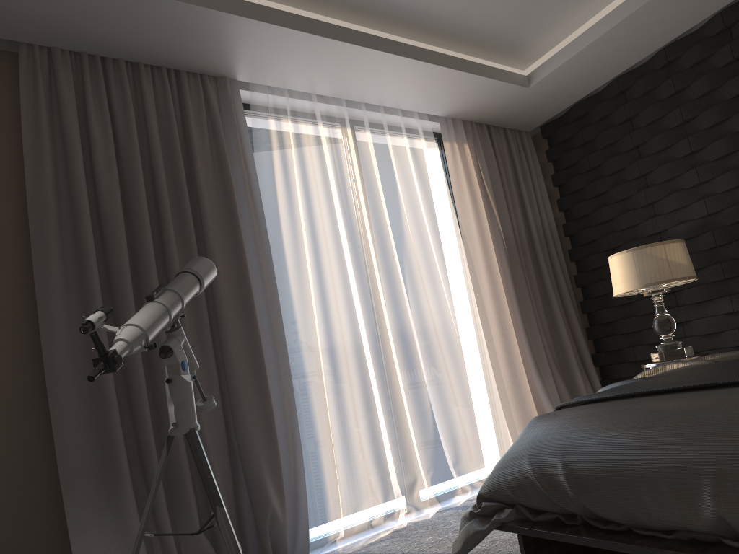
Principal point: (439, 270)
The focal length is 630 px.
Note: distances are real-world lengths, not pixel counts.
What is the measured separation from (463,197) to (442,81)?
82cm

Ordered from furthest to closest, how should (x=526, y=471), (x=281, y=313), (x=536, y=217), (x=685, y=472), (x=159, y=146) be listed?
(x=536, y=217) > (x=281, y=313) > (x=159, y=146) > (x=526, y=471) > (x=685, y=472)

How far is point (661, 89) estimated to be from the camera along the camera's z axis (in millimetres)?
4040

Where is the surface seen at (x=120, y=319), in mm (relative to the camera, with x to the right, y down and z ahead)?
(-1355, 209, 2694)

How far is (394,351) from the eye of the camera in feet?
11.9

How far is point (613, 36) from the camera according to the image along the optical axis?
373 cm

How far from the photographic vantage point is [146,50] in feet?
9.78

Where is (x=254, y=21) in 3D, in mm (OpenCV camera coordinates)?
(-849, -1147, 2918)

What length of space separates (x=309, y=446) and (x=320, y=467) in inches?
4.8

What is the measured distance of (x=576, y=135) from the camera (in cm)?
466

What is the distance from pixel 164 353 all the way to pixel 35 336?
834 millimetres

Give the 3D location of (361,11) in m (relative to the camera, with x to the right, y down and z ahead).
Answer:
(-0.41, -1.35, 3.32)

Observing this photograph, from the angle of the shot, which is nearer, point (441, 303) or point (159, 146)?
point (159, 146)

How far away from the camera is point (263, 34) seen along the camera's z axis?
3.03 meters

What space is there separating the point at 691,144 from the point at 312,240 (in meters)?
2.35

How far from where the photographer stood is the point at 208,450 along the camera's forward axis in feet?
8.87

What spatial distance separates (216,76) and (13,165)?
107 centimetres

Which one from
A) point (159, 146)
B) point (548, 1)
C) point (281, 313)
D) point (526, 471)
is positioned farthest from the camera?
point (548, 1)

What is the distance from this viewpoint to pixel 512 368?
4.22 m

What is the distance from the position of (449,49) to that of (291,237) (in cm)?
153

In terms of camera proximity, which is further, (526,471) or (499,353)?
(499,353)

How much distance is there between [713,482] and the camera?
4.71 ft

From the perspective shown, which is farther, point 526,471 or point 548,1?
point 548,1
